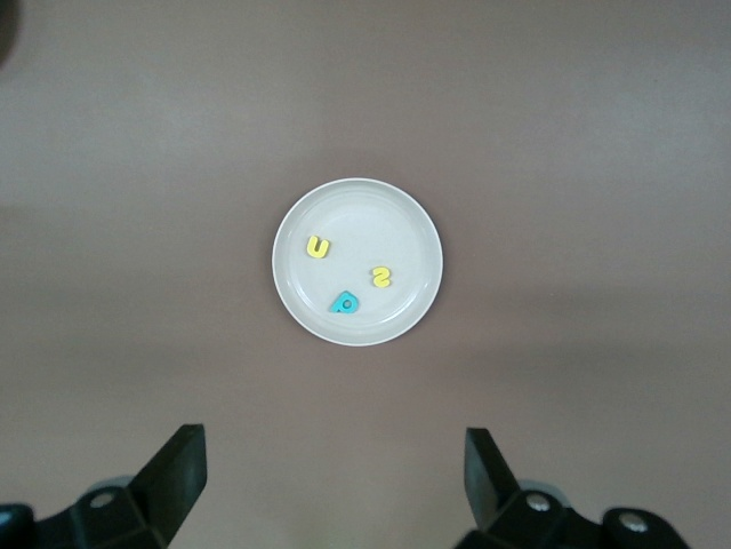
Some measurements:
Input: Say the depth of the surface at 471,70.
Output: 0.496 m
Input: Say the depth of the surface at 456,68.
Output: 0.496 m
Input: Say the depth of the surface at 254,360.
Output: 0.569 m
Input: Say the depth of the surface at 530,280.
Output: 0.539 m
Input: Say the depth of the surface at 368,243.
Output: 0.532 m
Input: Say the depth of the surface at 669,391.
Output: 0.561 m
